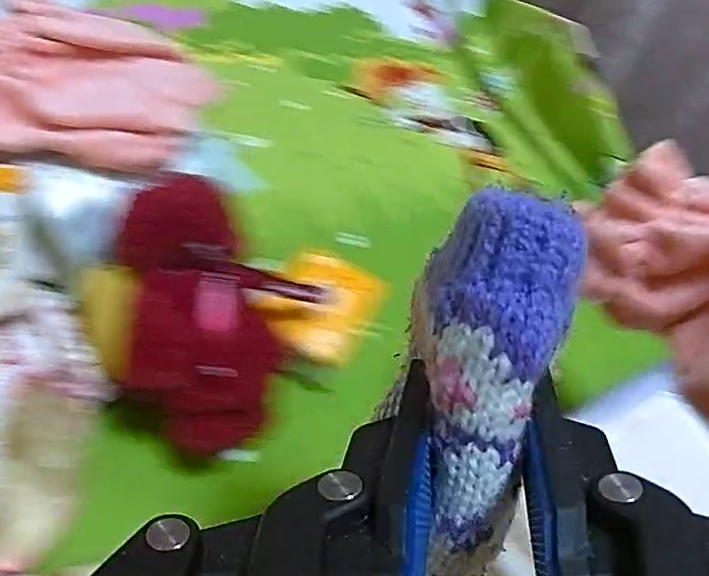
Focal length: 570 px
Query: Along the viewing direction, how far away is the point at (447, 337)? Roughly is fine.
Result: 4in
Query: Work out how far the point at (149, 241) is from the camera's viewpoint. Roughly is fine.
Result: 10in
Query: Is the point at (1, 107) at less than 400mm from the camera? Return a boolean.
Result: true
